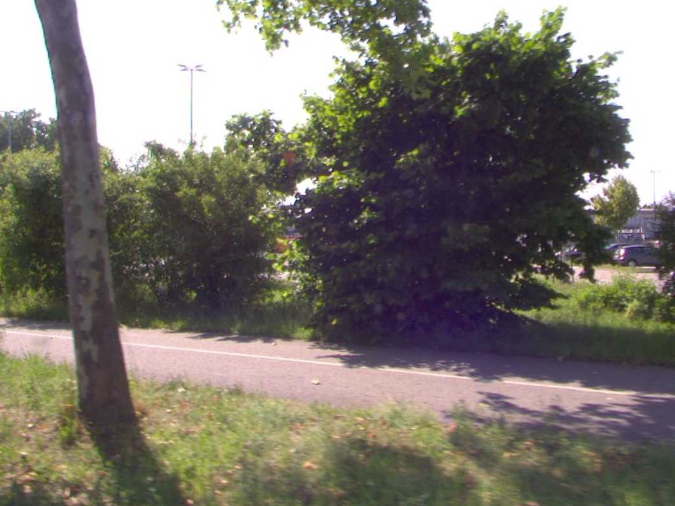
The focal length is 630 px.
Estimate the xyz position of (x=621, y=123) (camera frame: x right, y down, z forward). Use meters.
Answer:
(4.36, -1.90, 9.52)

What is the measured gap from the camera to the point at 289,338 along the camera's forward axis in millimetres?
11054

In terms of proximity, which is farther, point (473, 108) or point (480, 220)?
point (480, 220)

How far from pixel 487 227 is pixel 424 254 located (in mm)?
1166

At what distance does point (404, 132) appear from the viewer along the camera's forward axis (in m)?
10.4

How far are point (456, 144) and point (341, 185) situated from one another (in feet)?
6.53

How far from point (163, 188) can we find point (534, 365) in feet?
29.2

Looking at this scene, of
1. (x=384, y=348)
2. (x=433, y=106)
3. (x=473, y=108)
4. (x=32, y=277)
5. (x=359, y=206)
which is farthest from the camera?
(x=32, y=277)

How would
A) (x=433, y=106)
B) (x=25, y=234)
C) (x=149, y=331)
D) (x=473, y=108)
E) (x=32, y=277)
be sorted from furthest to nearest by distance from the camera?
(x=32, y=277)
(x=25, y=234)
(x=149, y=331)
(x=433, y=106)
(x=473, y=108)

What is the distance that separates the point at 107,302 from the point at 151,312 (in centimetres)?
972

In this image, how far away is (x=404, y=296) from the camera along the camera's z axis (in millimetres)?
9891

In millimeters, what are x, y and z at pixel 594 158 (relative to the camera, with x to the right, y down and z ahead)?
(3963, -1411, 9617)

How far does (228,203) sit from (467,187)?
6047 mm

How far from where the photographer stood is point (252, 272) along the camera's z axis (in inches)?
534

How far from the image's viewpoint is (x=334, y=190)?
10.2 metres

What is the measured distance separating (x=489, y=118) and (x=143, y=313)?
30.6 feet

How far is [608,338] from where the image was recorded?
9.52 metres

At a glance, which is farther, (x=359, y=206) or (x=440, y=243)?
(x=359, y=206)

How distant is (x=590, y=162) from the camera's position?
979 centimetres

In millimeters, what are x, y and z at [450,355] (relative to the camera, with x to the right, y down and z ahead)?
(1627, 1409, 9045)

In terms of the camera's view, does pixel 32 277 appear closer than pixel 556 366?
No

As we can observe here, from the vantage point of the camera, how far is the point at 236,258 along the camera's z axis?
13.3 metres

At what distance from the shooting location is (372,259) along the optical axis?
972cm
